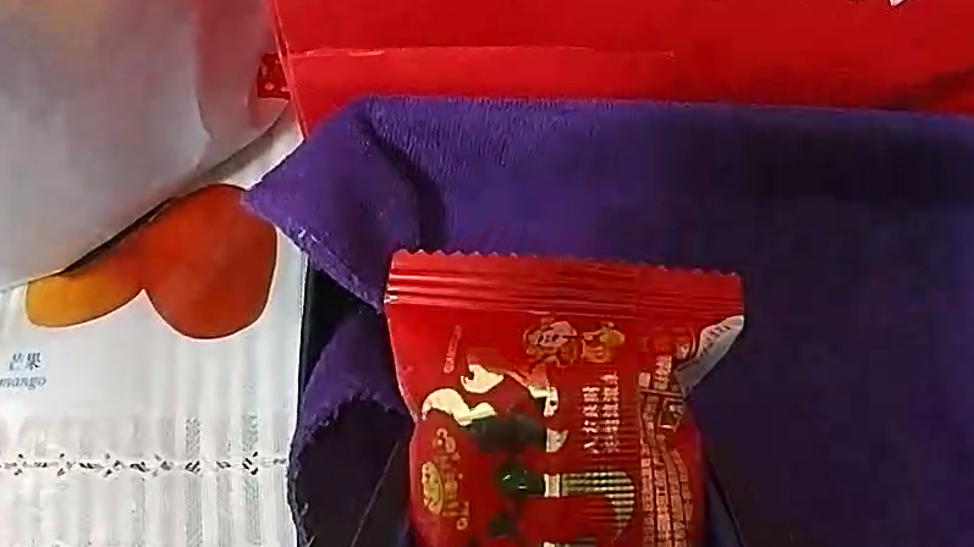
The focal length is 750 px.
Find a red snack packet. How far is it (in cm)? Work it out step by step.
Pixel: (545, 376)
Endpoints: (410, 485), (703, 485)
Span in the image = 703 - 410 = 293 px
Actual span: about 3.9 cm
Depth = focal length * actual span / span in the image = 750 * 3.9 / 293 = 10.0 cm
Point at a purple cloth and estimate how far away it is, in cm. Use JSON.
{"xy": [945, 382], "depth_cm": 19.9}
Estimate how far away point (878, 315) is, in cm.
20.7
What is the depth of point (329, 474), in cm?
13.5
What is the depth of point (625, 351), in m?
0.107
